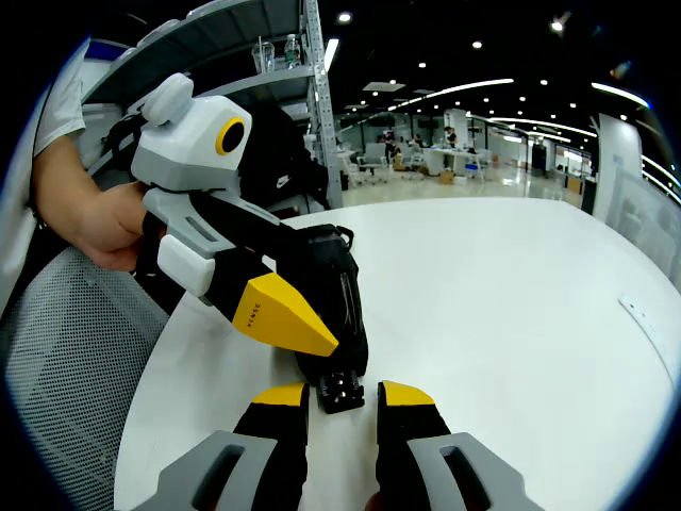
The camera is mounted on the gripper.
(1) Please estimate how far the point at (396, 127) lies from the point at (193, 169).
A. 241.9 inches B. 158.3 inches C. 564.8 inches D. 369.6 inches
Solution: A
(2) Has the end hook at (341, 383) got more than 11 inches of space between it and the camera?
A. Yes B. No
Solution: B
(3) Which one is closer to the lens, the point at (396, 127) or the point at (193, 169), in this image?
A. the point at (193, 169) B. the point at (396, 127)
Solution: A
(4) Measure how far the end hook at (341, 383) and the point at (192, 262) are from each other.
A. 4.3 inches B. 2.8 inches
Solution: A
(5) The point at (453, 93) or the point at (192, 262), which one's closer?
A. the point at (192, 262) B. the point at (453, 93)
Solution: A
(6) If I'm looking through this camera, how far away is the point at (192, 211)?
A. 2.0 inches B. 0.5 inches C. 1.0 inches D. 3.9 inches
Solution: D
